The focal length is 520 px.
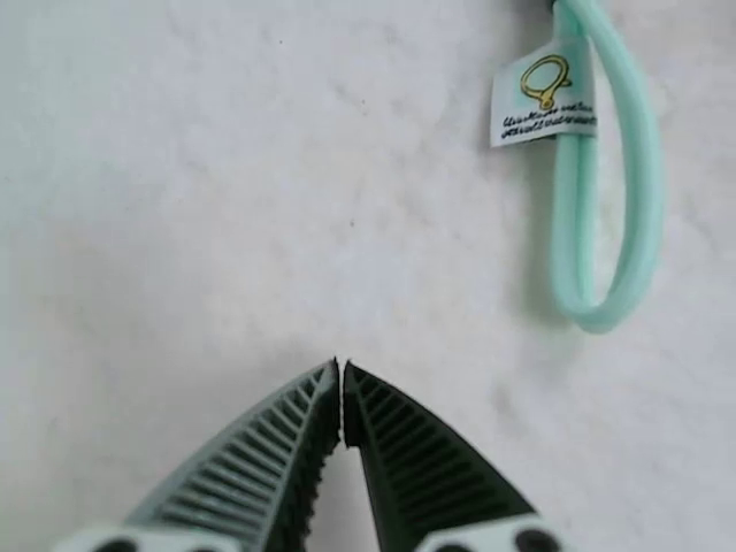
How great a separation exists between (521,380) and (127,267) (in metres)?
0.139

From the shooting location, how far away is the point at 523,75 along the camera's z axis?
0.519ft

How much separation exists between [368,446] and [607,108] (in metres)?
0.122

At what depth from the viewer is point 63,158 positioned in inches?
7.79

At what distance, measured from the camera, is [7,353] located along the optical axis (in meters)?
0.192

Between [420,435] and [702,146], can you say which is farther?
[702,146]

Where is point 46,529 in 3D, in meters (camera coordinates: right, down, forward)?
(-0.112, 0.086, 0.179)

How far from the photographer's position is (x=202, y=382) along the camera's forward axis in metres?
0.174

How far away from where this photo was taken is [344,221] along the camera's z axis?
17.2 centimetres

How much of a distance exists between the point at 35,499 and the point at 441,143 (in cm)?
18.7

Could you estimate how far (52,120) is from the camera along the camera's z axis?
20.2 centimetres

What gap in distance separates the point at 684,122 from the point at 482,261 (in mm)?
71

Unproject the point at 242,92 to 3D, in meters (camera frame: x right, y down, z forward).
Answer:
(-0.046, -0.067, 0.187)

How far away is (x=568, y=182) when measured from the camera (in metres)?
0.153

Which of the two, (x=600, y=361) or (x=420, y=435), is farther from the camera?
(x=600, y=361)

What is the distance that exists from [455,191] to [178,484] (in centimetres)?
11.6

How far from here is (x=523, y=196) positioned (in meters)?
0.161

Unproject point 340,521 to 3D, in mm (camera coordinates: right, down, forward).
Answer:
(-9, 73, 157)

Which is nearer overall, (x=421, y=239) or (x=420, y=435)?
(x=420, y=435)

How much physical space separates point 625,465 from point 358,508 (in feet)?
0.253

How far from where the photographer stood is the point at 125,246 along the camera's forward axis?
0.187m
